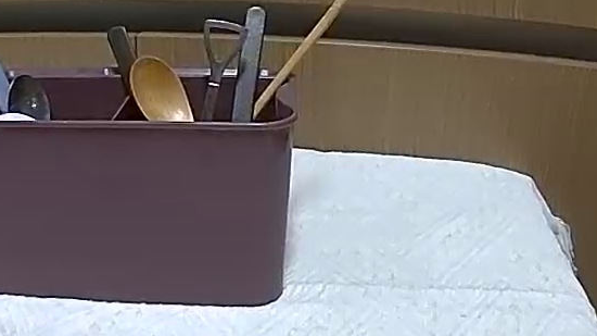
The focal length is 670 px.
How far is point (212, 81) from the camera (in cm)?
38.0
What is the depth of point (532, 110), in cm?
50.6
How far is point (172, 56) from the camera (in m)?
0.519
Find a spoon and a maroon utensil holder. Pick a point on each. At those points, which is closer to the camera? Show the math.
Spoon: at (156, 90), depth ≈ 36.4 cm
Maroon utensil holder: at (78, 202), depth ≈ 32.9 cm
Compare the depths: 32.9 < 36.4
Closer: maroon utensil holder
